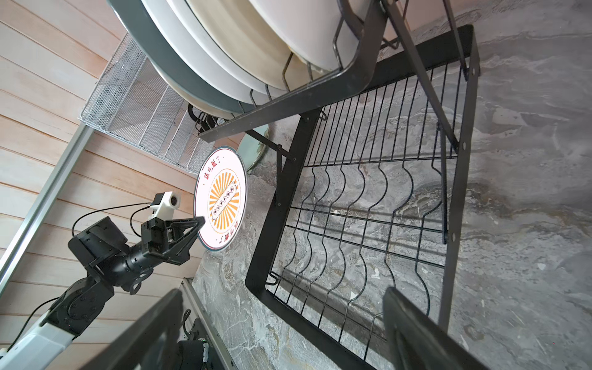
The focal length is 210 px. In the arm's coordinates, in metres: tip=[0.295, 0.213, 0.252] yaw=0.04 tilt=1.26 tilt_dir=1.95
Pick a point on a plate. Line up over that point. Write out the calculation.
Plate: at (220, 185)
Going straight down, the gripper lands at: (435, 326)
Error right in the image ≈ -0.226 m
Error up in the image ≈ 0.212 m
Image right, in the arm's axes = (cos(yaw), sin(yaw)) = (cos(0.04), sin(0.04)) = (0.999, 0.040)
Image up, in the arm's axes = (-sin(yaw), cos(yaw)) = (-0.040, 0.999)
Move = error right · image right + error up · image up = -0.226 · (0.999, 0.040) + 0.212 · (-0.040, 0.999) = (-0.234, 0.203) m
Target = tip + move = (0.295, 0.213) + (-0.234, 0.203) = (0.061, 0.416) m
Length of the move = √((-0.234)² + 0.203²) = 0.310 m
Lined up before the move (within 0.02 m)? 0.310 ≥ 0.02, so no
